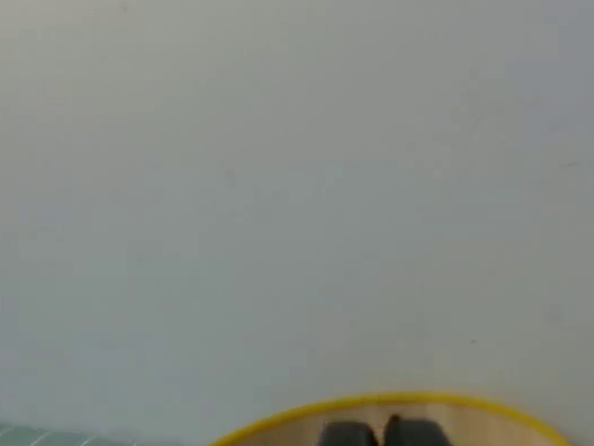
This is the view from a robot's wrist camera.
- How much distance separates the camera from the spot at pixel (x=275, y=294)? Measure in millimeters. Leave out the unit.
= 750
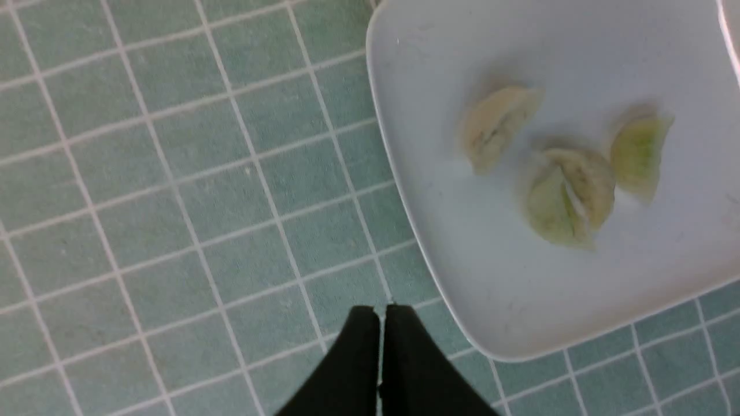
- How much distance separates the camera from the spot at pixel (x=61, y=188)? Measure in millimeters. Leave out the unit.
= 291
